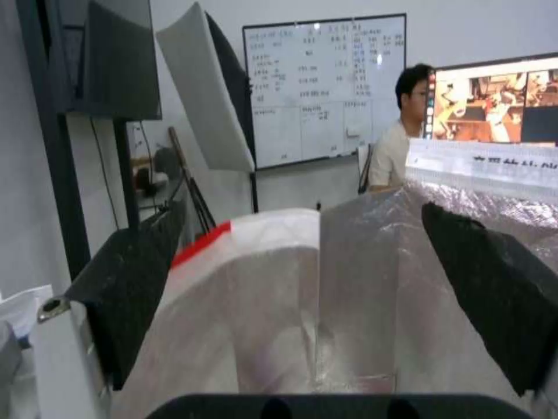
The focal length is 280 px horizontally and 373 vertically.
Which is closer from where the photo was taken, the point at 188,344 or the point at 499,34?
the point at 188,344

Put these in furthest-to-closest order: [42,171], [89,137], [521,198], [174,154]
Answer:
1. [174,154]
2. [89,137]
3. [42,171]
4. [521,198]

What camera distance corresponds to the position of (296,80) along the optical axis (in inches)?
95.59

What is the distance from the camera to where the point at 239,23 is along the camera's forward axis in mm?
2352

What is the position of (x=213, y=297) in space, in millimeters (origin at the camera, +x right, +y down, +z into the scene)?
(-49, 47, 210)

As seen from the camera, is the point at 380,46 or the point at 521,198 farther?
the point at 380,46

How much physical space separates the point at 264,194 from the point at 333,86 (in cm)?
94.8

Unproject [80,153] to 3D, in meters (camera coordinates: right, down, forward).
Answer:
(-0.725, -0.161, 1.020)

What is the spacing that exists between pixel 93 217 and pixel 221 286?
1.104m

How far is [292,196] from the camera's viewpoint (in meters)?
2.722

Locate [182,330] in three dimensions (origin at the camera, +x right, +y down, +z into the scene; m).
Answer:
(-0.067, 0.060, 0.194)

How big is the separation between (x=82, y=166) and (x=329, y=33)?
2039 millimetres

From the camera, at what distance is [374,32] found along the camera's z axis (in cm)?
243.2

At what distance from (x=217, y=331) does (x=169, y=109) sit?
237.4 centimetres

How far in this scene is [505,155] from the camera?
0.201 meters

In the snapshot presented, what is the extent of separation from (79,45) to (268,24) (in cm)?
187.6

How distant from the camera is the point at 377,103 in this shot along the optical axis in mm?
2550

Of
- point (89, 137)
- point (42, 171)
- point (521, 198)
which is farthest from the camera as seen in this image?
point (89, 137)

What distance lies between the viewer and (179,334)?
19.3 centimetres

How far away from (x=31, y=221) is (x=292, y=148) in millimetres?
2030

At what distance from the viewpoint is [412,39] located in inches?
100.54

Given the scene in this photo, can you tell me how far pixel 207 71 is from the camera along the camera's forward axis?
4.607 ft

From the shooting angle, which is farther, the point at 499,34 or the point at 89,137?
the point at 499,34
